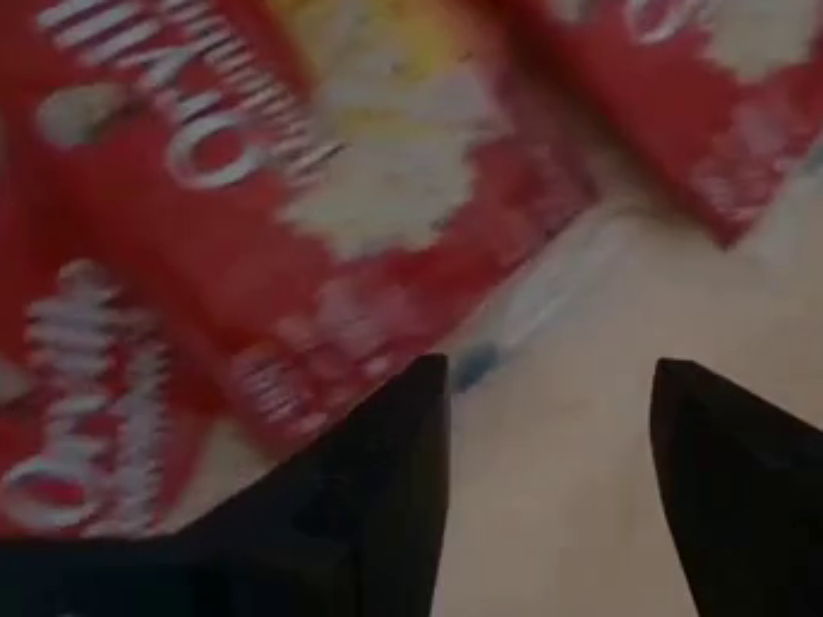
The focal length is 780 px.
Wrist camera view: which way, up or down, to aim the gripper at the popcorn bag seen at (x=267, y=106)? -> up
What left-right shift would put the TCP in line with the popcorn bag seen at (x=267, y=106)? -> 5.5 centimetres left
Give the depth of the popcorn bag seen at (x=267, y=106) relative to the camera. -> approximately 15.8 centimetres
